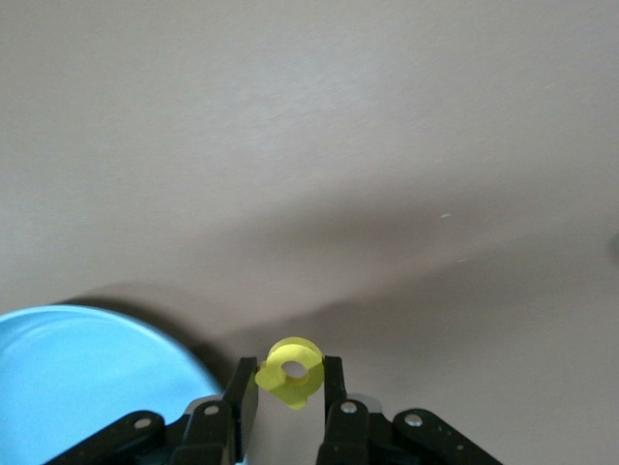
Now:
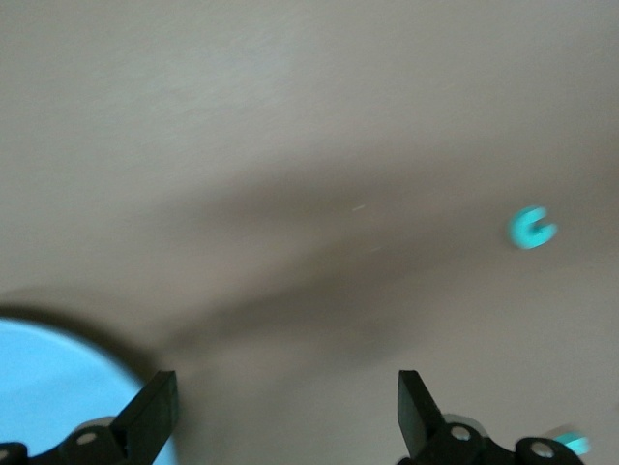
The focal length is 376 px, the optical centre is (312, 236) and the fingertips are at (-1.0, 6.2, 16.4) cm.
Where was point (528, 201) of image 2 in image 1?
out of view
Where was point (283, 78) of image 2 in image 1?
[370, 84]
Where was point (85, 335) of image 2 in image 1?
[166, 330]
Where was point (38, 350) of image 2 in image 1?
[129, 341]
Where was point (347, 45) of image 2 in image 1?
[438, 47]
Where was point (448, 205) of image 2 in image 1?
[543, 220]
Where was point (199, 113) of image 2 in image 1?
[287, 119]
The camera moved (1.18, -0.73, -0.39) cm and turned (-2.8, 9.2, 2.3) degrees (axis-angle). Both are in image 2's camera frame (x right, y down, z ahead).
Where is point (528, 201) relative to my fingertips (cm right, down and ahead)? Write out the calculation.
In image 1: out of view, so can't triangulate
Depth ~ 23.9 cm
Right of the camera ~ 13.9 cm
Down from the camera ~ -2.2 cm
Offset = (right, down, depth) - fingertips = (13.9, -2.2, 23.9) - (-1.0, 6.2, 16.4) = (14.9, -8.4, 7.5) cm
Between the fingers? no
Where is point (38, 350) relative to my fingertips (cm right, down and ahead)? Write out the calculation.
In image 1: (129, 341)
Lens distortion: small, but there's too little parallax to triangulate reliably
Depth ~ 22.0 cm
Right of the camera ~ -16.3 cm
Down from the camera ~ 6.7 cm
Offset = (right, down, depth) - fingertips = (-16.3, 6.7, 22.0) - (-1.0, 6.2, 16.4) = (-15.3, 0.5, 5.6) cm
Between the fingers? no
